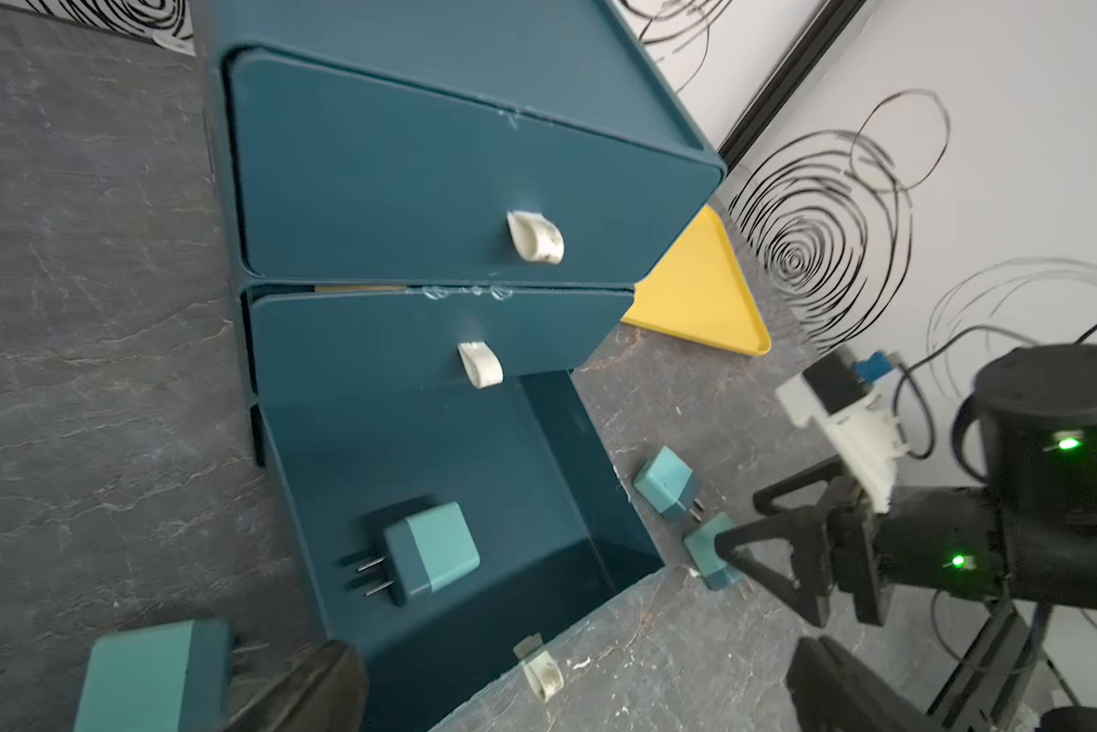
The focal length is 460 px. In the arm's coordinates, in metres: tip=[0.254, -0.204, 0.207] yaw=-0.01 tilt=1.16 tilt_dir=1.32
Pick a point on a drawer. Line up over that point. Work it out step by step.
Drawer: at (348, 343)
Spot straight below the gripper: (391, 719)
Gap right in the picture ≈ -0.065 m
Gap up in the picture ≈ 0.117 m
Picture right, in the arm's axes = (cos(yaw), sin(yaw)) = (cos(-0.01), sin(-0.01)) = (1.000, -0.010)
Picture up, in the arm's axes = (-sin(yaw), cos(yaw)) = (0.010, 1.000)
Move = gap right · picture right + gap up · picture up = -0.065 · (1.000, -0.010) + 0.117 · (0.010, 1.000) = (-0.064, 0.118) m
Goal = tip + move = (0.254, -0.204) + (-0.064, 0.118) = (0.190, -0.086) m
Distance to move = √((-0.064)² + 0.118²) = 0.134 m
Lined up before moving (within 0.02 m)? 0.134 ≥ 0.02, so no
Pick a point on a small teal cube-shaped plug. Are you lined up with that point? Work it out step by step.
Small teal cube-shaped plug: at (159, 671)
Spot straight below the gripper: (391, 719)
Gap right in the picture ≈ -0.099 m
Gap up in the picture ≈ 0.012 m
Picture right, in the arm's axes = (cos(yaw), sin(yaw)) = (cos(-0.01), sin(-0.01)) = (1.000, -0.010)
Picture up, in the arm's axes = (-sin(yaw), cos(yaw)) = (0.010, 1.000)
Move = gap right · picture right + gap up · picture up = -0.099 · (1.000, -0.010) + 0.012 · (0.010, 1.000) = (-0.099, 0.013) m
Goal = tip + move = (0.254, -0.204) + (-0.099, 0.013) = (0.155, -0.191) m
Distance to move = √((-0.099)² + 0.013²) = 0.100 m
Lined up (within 0.02 m)? 0.100 ≥ 0.02, so no
